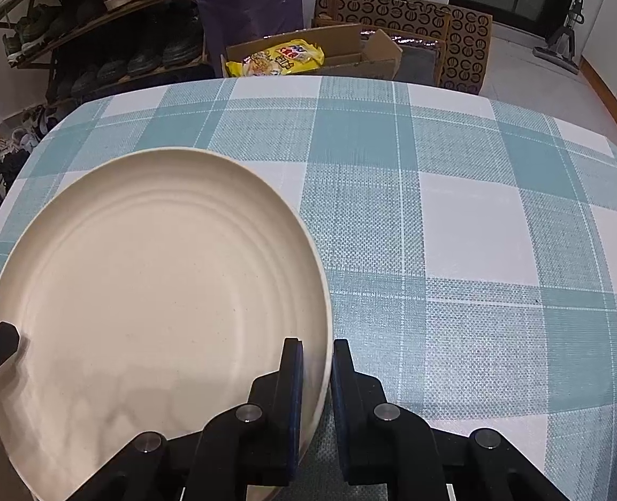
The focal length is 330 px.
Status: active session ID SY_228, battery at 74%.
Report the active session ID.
The active session ID is SY_228.
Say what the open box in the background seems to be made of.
It seems to be made of cardboard.
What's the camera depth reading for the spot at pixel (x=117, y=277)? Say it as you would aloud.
Sixteen centimetres
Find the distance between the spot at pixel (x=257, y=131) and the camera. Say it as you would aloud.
Twenty-three centimetres
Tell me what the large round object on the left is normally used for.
It is a plate, normally used for serving or holding food.
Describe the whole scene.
A large cream plate is at the left of a table with a blue and white checked covering, with black gripper fingers at its rim. Behind the table are shelves of shoes, an open cardboard box and a yellow packet. A pale floor is visible at the top right.
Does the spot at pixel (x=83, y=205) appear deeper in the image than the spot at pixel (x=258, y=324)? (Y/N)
Y
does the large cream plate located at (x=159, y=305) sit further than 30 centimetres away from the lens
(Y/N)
N
